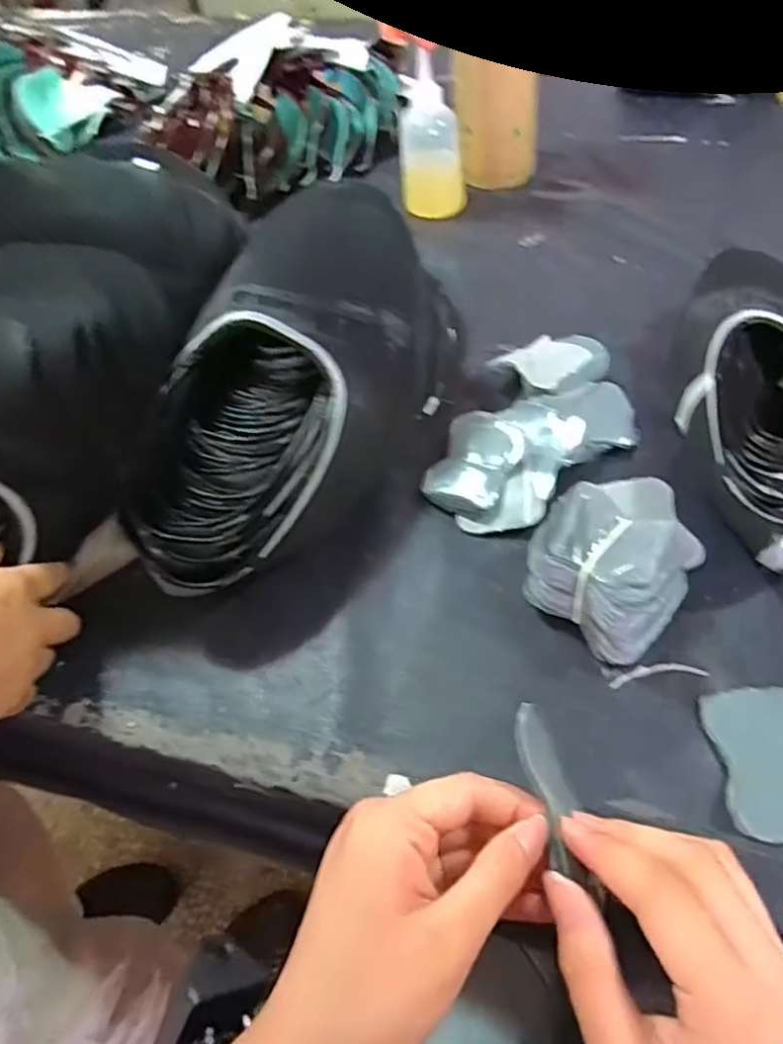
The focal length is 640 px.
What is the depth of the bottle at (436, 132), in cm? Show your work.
Edge pixels: (420, 45), (435, 220)
True size ≈ 18.0 cm
Apparent size = √((435 - 420)² + (220 - 45)²) = 176 px
Depth = focal length × true size / apparent size = 640 × 18.0 / 176 = 65.5 cm
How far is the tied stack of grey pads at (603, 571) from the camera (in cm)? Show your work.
Edge pixels: (661, 480), (550, 616)
True size ≈ 10.4 cm
Apparent size = √((661 - 550)² + (616 - 480)²) = 176 px
Depth = focal length × true size / apparent size = 640 × 10.4 / 176 = 37.8 cm
